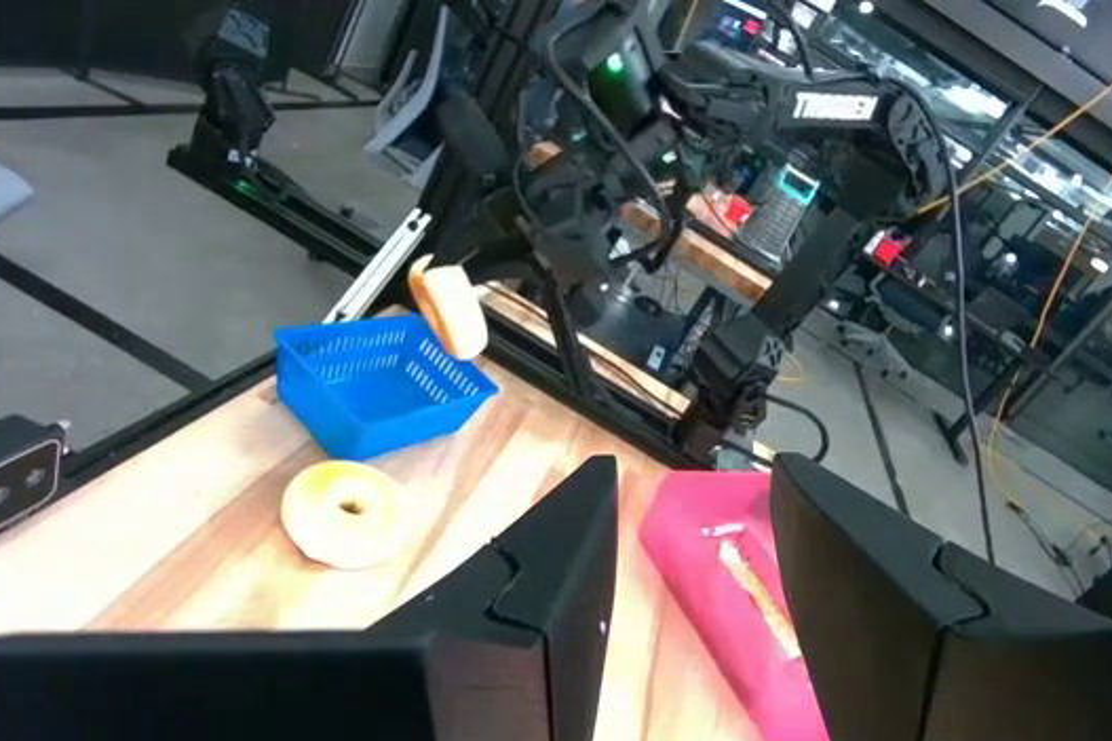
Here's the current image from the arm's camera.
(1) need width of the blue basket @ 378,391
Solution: 16.2cm
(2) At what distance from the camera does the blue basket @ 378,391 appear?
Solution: 61.1cm
